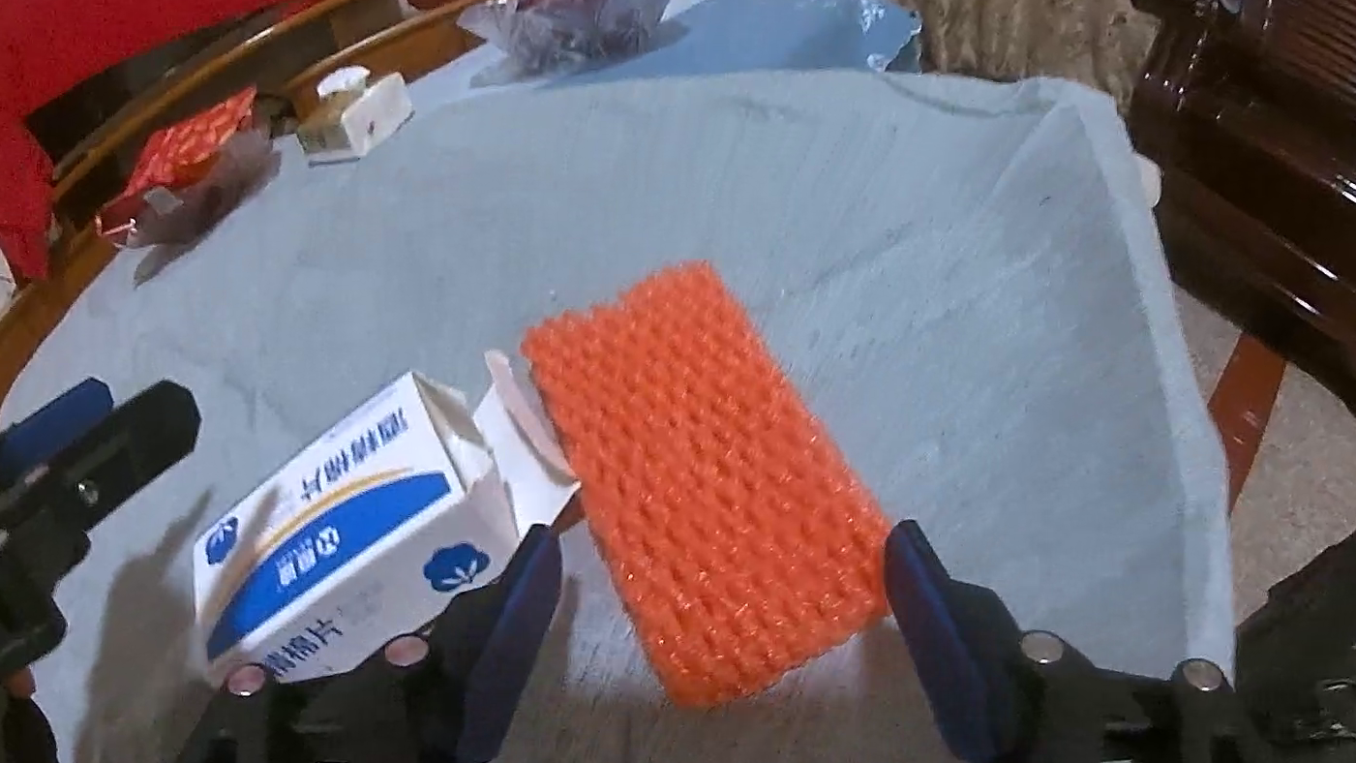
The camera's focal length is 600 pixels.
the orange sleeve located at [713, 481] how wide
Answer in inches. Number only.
2.6
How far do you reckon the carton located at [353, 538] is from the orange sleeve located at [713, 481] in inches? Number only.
3.7
